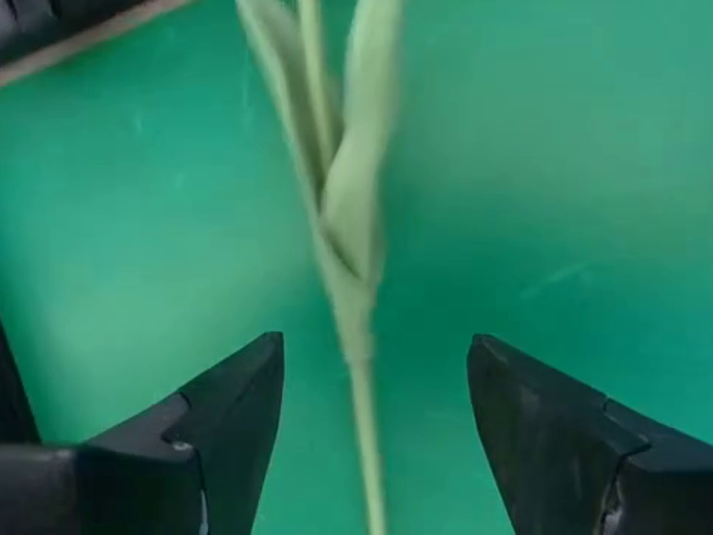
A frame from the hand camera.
Query: Let me know whether point (318, 37) is farther from the camera than 200 millimeters. Yes or no?
Result: no
Query: Measure point (241, 177) to point (562, 122), straight line. In millimetres, please.
Result: approx. 101 millimeters
Query: What's the depth of point (562, 122) in this frame? In millimetres, please.
Result: approx. 146 millimeters
